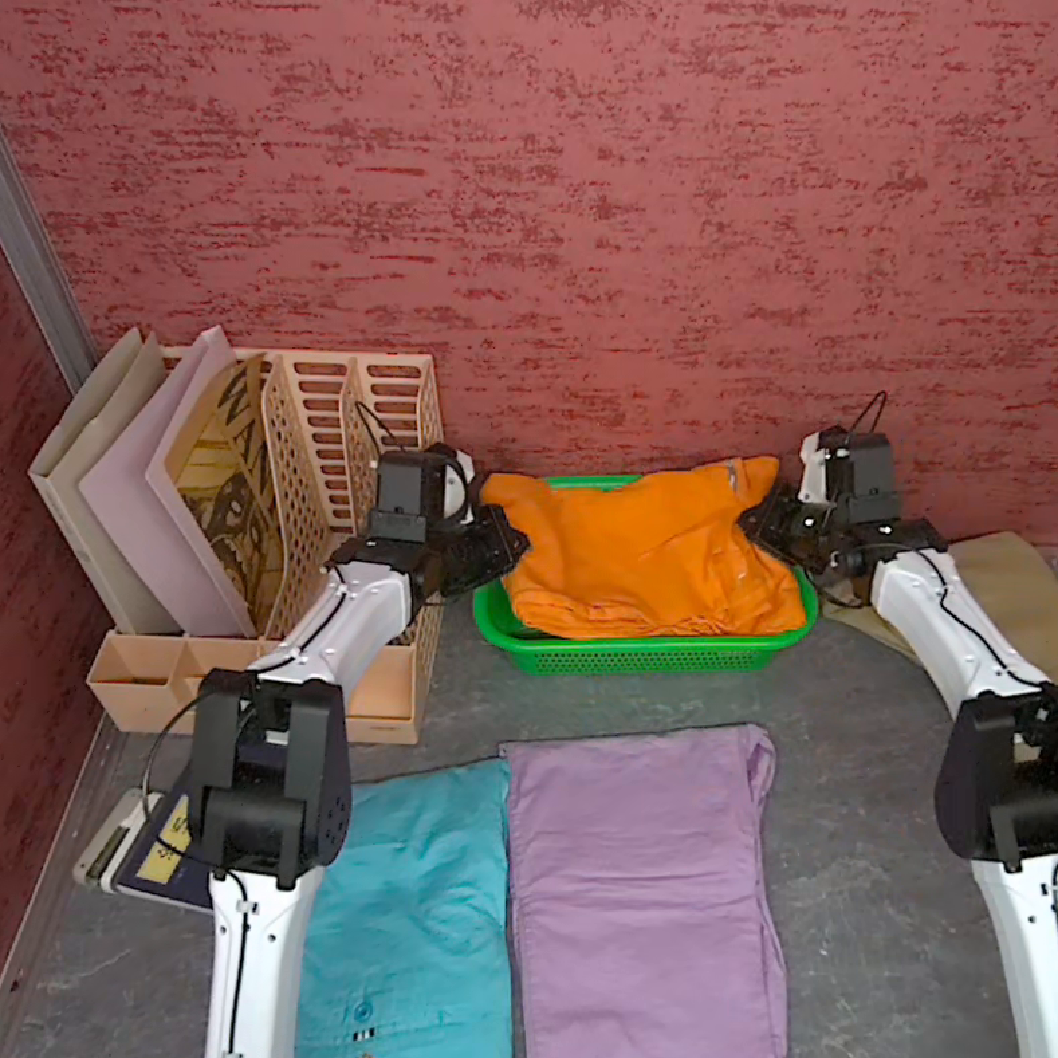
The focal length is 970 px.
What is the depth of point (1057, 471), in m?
1.18
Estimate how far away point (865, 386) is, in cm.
108.4
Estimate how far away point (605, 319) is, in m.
1.01
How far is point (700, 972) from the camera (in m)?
0.87
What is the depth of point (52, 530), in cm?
90.7
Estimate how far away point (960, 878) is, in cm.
95.8
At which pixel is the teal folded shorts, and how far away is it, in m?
(405, 1038), 0.823 m
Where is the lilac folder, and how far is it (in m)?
(185, 589), 0.975 m
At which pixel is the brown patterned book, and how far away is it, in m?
(219, 472), 0.998 m
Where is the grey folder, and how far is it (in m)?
(58, 475), 0.868 m
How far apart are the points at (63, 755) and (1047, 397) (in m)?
1.15
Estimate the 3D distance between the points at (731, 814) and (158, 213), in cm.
80.7
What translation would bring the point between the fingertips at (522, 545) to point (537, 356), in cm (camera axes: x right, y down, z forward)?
1.7, -20.5, -0.7
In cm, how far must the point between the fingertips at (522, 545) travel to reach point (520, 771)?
24.6
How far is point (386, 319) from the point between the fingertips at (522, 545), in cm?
27.3
